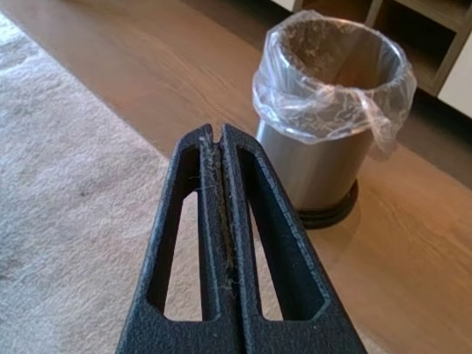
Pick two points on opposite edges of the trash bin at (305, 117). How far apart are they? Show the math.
Actual size ≈ 21.0 cm
Edges: (253, 101), (394, 144)
Size in the image = √((394 − 253)² + (144 − 101)²) = 147 px
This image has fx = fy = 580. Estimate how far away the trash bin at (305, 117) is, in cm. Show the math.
Distance from the camera = focal length × actual size / size in the image = 580 × 21.0 / 147 = 82.9 cm
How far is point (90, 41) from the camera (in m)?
1.39
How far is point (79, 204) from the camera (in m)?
1.04
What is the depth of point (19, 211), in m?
1.02
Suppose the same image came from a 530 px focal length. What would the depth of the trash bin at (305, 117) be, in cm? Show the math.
Distance from the camera = focal length × actual size / size in the image = 530 × 21.0 / 147 = 75.7 cm
